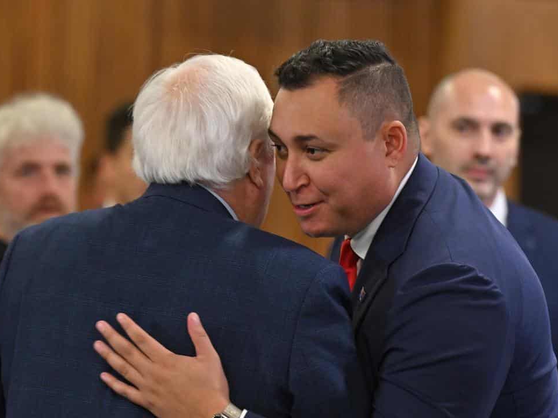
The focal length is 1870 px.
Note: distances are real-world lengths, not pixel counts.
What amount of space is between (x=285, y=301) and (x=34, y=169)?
3268mm

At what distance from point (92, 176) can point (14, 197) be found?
2928 mm

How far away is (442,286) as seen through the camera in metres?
3.60

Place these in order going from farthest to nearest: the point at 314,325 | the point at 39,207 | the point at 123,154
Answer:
the point at 123,154, the point at 39,207, the point at 314,325

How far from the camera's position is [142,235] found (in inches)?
148

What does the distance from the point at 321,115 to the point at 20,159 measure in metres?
2.93

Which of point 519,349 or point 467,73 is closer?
point 519,349

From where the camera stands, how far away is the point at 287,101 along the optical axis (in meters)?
3.93

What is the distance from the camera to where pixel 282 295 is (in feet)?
11.6

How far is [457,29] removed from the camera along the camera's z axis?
1070 centimetres

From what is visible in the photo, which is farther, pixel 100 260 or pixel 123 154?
pixel 123 154

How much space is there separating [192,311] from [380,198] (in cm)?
67

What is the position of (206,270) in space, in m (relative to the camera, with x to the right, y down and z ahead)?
(-0.14, 0.12, 3.62)

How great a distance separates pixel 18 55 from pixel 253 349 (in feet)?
19.2

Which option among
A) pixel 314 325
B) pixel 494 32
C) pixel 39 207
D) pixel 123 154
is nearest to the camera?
pixel 314 325

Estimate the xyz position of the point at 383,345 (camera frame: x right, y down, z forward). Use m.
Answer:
(0.21, 0.27, 3.74)

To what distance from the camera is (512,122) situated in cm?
694

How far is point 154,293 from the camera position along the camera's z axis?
3.65m

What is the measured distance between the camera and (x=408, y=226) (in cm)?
401

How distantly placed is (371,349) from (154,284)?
49 centimetres

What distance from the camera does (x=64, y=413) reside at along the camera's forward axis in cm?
367

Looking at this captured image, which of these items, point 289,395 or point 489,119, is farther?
point 489,119

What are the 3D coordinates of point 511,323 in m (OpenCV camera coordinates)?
(0.46, 0.23, 3.72)
